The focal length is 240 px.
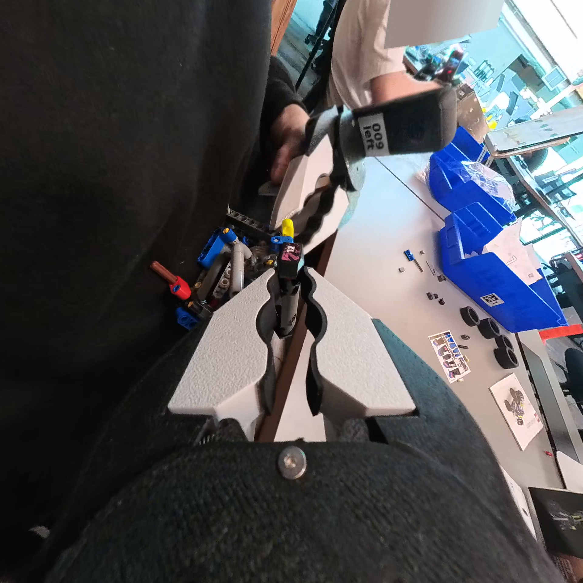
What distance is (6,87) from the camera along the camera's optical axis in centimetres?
7.2

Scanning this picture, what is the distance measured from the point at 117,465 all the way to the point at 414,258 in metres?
0.555

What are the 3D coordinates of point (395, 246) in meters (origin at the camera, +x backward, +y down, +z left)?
(-0.504, -0.092, -0.214)

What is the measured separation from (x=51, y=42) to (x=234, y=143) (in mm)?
103

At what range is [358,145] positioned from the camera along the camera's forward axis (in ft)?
0.809

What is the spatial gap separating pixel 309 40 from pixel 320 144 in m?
4.296

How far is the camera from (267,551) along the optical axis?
0.039 metres

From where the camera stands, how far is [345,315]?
0.096 meters

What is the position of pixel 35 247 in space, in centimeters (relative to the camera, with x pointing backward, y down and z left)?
(-8.8, -1.6, 9.2)

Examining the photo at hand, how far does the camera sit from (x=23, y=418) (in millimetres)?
112

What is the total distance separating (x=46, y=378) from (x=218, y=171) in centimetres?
14.7

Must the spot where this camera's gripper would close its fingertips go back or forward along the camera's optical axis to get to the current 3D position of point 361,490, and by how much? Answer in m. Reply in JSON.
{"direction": "back", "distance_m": 0.107}

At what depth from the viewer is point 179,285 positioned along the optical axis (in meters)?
0.141

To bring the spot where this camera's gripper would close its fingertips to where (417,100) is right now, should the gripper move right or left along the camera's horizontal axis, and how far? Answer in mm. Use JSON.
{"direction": "right", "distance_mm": 100}

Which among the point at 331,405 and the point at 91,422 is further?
the point at 91,422

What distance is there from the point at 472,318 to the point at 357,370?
1.950 feet

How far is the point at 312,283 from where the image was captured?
0.117 metres

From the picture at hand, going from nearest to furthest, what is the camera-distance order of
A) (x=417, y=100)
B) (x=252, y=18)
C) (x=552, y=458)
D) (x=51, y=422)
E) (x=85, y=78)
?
(x=85, y=78) < (x=51, y=422) < (x=252, y=18) < (x=417, y=100) < (x=552, y=458)

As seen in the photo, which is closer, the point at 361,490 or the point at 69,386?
the point at 361,490

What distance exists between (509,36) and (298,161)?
6.462m

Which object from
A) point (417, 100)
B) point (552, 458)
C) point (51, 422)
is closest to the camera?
point (51, 422)

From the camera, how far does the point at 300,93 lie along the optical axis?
90.77 inches

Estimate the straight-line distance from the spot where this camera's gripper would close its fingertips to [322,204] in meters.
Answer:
0.103

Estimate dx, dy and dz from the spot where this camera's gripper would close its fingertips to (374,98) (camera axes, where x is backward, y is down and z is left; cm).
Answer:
(-68.7, -64.8, -28.6)

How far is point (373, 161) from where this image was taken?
2.133 feet

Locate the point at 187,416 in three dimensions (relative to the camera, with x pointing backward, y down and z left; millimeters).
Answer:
(-62, 31, 26)
